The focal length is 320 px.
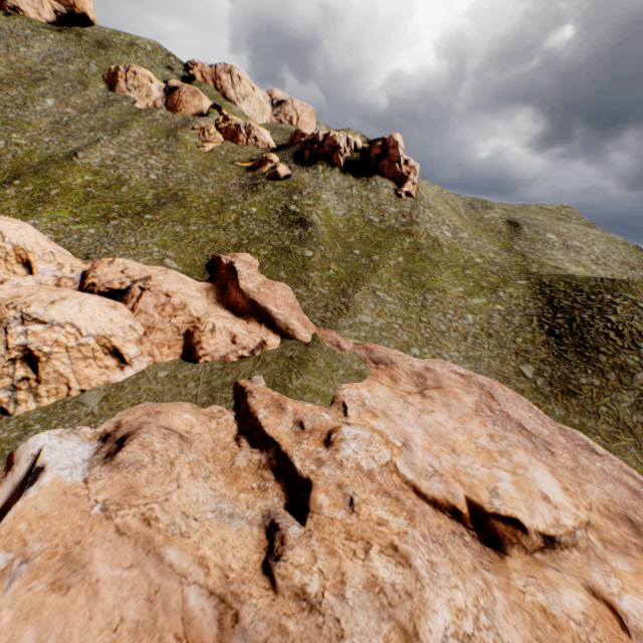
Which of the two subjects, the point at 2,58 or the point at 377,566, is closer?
the point at 377,566

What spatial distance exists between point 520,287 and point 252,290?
3156 cm

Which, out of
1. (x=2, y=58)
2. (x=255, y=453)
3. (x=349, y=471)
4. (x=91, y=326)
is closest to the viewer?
(x=349, y=471)

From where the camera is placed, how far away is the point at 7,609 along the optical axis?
10.2 meters

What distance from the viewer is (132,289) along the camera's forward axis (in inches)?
1212

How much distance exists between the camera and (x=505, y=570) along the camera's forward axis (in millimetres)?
14852

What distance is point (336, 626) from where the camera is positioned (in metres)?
10.4

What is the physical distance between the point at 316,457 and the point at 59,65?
10249cm

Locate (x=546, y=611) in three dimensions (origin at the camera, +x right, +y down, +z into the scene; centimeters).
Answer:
(949, 1225, 1359)

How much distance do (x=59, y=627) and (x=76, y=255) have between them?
120ft

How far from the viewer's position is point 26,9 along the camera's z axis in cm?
7819

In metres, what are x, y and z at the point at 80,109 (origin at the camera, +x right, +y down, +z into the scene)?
(-48.41, -42.75, 64.69)

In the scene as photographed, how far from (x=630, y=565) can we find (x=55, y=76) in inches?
4371

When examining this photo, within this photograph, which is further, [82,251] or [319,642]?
[82,251]

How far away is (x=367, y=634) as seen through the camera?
1036cm

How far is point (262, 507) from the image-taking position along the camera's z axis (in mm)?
15477

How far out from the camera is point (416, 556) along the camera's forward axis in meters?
12.7

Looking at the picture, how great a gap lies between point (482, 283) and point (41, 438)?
42.7 meters

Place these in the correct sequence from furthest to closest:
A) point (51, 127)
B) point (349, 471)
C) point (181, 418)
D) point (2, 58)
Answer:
point (2, 58), point (51, 127), point (181, 418), point (349, 471)

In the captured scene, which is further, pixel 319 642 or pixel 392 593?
pixel 392 593

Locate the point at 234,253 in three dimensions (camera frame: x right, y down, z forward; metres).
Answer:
(-10.69, -8.34, 39.53)

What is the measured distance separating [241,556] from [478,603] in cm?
943

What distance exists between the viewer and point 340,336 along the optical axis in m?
29.5
